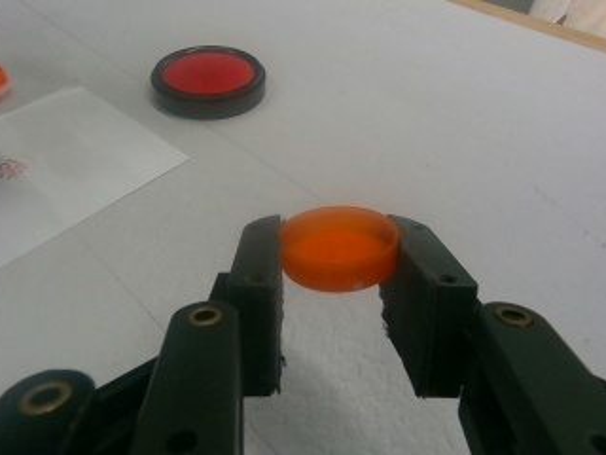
Q: Depth to the point at (57, 302), please.
A: Approximately 151 mm.
Q: Please report the distance between the lens and the point at (298, 152).
A: Approximately 220 mm.
Q: Find the distance between the point at (36, 366) and the camera.
A: Approximately 134 mm.
